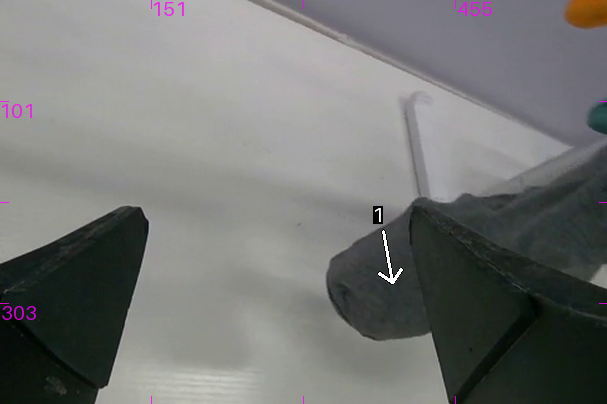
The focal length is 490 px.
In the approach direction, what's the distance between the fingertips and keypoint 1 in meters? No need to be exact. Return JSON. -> {"result_m": 0.06}
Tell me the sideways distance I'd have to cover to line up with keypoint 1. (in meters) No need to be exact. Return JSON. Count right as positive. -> {"right_m": 0.07}
